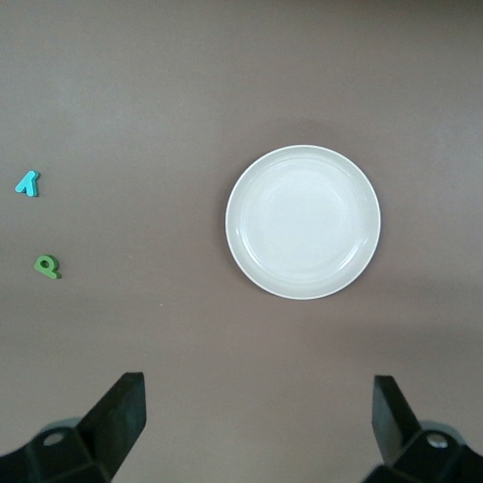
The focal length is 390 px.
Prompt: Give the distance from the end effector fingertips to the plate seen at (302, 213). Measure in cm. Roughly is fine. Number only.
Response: 37

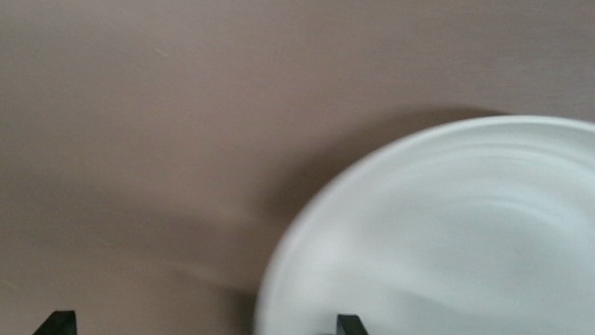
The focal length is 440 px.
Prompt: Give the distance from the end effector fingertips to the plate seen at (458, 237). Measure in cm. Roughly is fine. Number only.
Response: 12

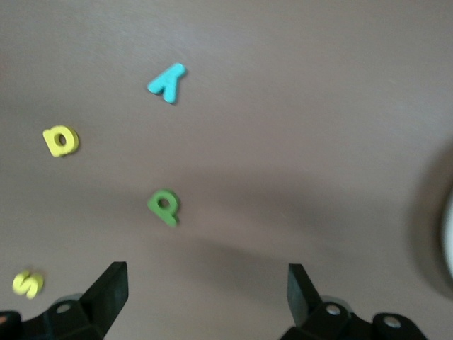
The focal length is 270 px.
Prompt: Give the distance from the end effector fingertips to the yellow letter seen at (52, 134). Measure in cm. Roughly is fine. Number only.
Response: 19

